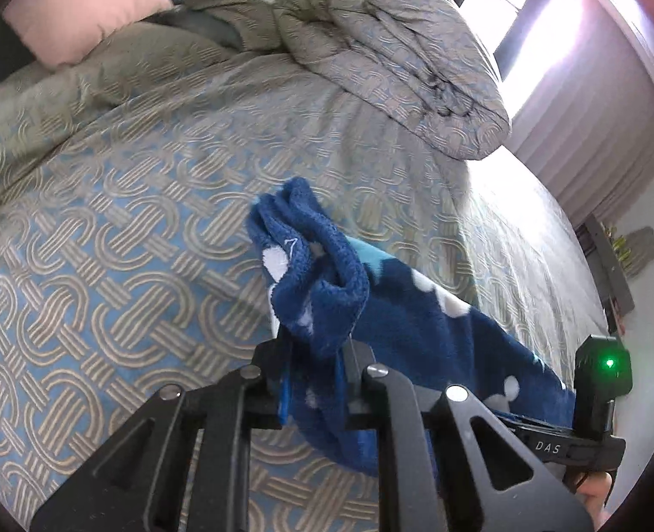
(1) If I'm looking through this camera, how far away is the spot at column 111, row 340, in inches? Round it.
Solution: About 5 inches.
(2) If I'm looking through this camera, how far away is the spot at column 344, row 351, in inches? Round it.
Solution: About 4 inches.
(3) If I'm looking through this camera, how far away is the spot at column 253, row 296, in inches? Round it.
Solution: About 8 inches.
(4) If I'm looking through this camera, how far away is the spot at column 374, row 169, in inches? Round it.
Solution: About 13 inches.
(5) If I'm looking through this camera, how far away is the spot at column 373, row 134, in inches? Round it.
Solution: About 16 inches.
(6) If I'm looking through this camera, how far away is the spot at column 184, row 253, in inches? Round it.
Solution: About 8 inches.
